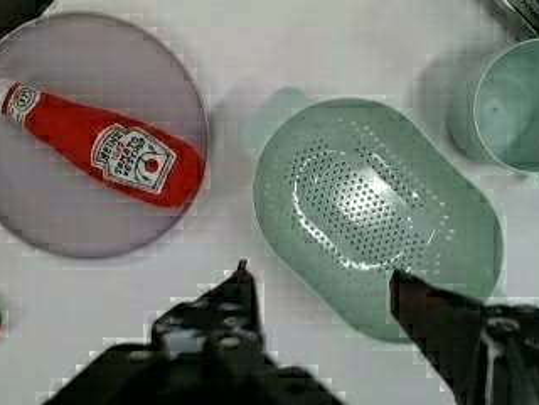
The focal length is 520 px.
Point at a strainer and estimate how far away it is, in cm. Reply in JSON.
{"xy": [374, 211], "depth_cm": 51.2}
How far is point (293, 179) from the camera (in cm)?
51.1
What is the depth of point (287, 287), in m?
0.552
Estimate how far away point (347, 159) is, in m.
0.511
